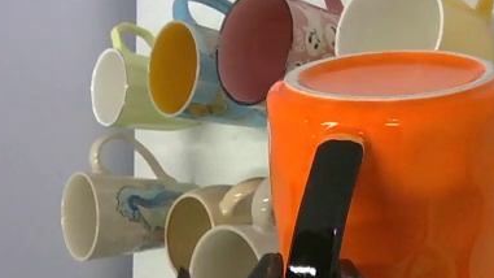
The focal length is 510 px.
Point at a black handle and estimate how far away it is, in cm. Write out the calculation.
Location: (314, 234)
Edges: (290, 253), (337, 261)
Size in the image = √((337 − 290)² + (261 − 253)²) = 48 px
Physical size ≈ 1.1 cm
Depth = focal length × physical size / size in the image = 510 × 1.1 / 48 = 11.7 cm
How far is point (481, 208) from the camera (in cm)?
15.3
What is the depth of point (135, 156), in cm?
71.7
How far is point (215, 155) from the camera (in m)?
0.592
